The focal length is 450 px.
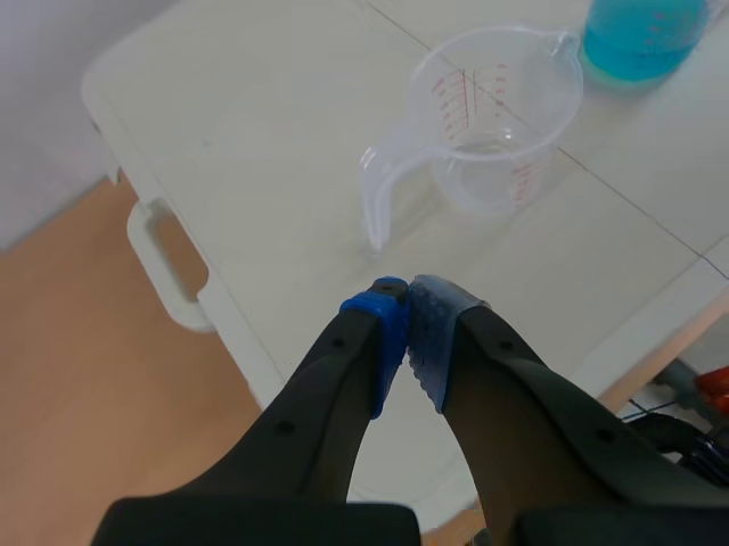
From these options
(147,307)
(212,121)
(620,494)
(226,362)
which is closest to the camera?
(620,494)

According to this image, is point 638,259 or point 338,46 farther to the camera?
point 338,46

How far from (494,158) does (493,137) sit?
0.366 ft

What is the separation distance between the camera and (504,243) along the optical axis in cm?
30.5

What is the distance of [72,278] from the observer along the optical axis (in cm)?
65.7

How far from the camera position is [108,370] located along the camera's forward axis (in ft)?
1.92

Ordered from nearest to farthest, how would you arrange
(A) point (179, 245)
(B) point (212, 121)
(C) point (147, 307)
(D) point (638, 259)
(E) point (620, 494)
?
(E) point (620, 494) → (D) point (638, 259) → (A) point (179, 245) → (B) point (212, 121) → (C) point (147, 307)

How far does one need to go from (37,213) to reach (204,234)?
51.9cm

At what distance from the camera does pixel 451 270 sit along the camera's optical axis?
0.30 meters

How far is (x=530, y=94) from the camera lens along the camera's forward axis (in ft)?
0.90

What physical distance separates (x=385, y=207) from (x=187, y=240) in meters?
0.17

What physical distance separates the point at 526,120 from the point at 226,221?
245 mm

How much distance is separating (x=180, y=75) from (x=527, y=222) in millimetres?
358

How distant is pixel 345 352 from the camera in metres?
0.09

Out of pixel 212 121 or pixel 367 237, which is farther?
pixel 212 121

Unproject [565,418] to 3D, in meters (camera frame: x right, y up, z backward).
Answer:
(0.030, -0.021, -0.068)

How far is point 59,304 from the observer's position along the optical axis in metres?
0.64

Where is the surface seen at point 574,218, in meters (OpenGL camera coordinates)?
(0.139, 0.043, -0.302)

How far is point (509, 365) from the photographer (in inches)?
3.22

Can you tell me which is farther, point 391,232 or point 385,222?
point 391,232

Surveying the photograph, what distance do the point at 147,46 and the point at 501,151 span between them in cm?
38.4

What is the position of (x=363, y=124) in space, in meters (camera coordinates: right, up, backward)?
(-0.004, 0.130, -0.368)

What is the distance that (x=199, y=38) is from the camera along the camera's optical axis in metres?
0.45
